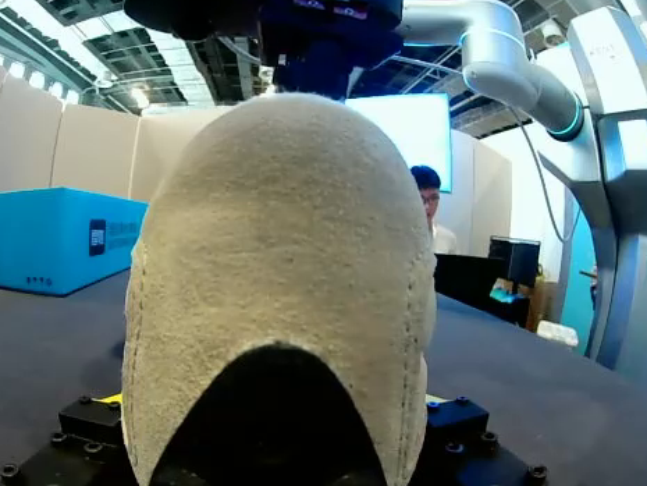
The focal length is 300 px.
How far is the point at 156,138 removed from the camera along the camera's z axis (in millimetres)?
2264

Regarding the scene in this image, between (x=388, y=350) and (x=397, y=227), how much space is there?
0.029 metres

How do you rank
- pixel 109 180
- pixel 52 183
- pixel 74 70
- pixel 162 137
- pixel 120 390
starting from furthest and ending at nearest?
1. pixel 74 70
2. pixel 162 137
3. pixel 109 180
4. pixel 52 183
5. pixel 120 390

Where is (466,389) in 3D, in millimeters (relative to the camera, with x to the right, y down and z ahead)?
(114, 106, 186)

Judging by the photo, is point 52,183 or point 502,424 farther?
point 52,183

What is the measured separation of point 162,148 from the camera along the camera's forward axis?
2.272m

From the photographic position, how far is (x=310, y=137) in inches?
2.65

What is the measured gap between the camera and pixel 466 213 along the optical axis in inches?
90.46

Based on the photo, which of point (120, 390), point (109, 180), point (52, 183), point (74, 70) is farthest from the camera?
point (74, 70)

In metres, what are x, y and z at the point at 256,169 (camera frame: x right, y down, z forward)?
(-0.015, -0.017, 0.065)

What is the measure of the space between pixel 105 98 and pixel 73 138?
14.267 ft

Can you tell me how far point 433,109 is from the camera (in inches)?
65.44

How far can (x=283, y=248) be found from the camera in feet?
0.206

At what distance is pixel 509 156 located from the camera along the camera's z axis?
106.20 inches

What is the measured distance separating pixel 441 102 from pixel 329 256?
1.978 m

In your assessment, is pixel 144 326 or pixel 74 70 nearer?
pixel 144 326

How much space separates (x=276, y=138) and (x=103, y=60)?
252.00 inches

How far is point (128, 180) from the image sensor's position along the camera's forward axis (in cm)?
221.3

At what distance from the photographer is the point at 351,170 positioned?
0.224 feet

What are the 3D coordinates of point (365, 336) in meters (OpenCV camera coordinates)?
(0.010, 0.020, 0.063)

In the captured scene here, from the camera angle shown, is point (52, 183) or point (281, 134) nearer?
point (281, 134)

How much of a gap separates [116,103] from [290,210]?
272.67 inches

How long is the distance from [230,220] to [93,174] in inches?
107.24
